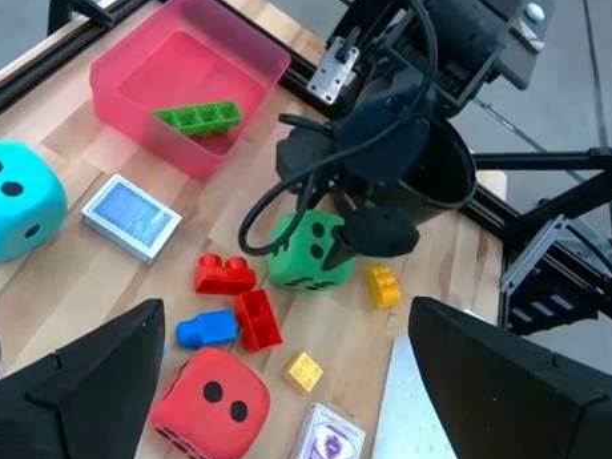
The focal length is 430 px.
### More than 5 centimetres wide: is that true of the blue-backed card?
yes

### How far is the green block from me, looking through this camera (centimeters)? Just the number.
55.6

### How far is the green block @ (200, 116) from the blue-backed card @ (131, 214) (centimeters)? Just the number.
16.8

